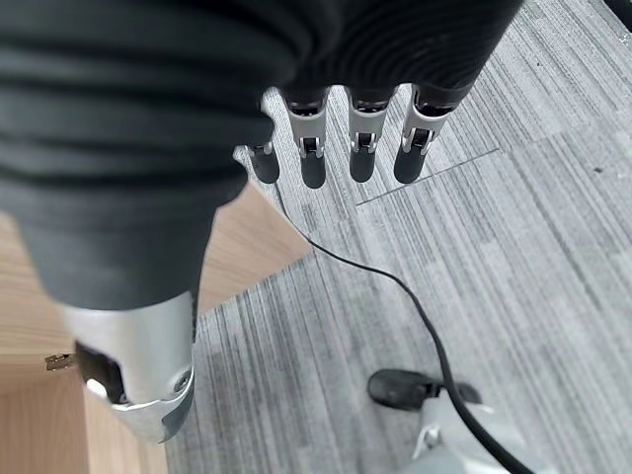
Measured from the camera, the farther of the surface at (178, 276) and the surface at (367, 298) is the surface at (367, 298).
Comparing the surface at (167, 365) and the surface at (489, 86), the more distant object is the surface at (489, 86).
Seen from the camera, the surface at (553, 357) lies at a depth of 21 inches.
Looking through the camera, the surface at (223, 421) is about 25 inches away.
